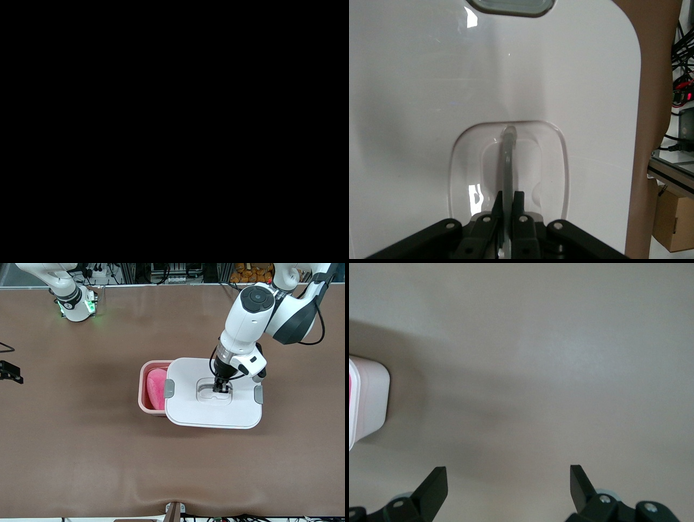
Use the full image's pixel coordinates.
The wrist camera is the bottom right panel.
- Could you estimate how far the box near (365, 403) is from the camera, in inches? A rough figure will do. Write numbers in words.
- Nineteen inches.
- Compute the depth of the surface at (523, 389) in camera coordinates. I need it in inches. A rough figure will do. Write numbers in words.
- Twenty-two inches.
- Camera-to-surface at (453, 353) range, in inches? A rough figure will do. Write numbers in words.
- Twenty-two inches.
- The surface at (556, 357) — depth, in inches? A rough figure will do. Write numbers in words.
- Twenty-one inches.
